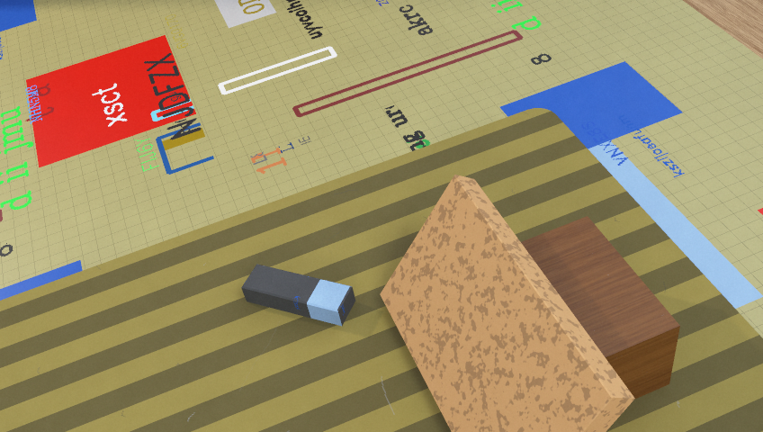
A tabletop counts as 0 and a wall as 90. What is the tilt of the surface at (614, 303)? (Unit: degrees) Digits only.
0
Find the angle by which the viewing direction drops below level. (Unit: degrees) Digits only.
45
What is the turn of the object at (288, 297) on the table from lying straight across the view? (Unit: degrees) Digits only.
23
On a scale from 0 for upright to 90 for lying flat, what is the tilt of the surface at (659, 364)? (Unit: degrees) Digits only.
0
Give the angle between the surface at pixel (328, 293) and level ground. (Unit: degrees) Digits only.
0
